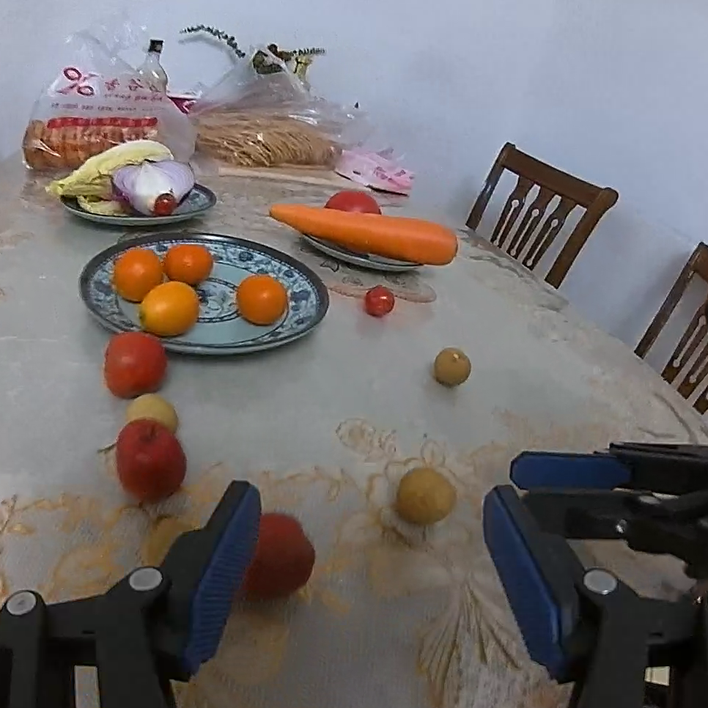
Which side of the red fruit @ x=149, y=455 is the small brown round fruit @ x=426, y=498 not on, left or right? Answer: left
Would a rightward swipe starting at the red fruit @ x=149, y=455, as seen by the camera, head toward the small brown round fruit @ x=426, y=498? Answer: yes
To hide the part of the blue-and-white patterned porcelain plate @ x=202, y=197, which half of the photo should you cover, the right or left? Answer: left
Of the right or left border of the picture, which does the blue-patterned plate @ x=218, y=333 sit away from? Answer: right
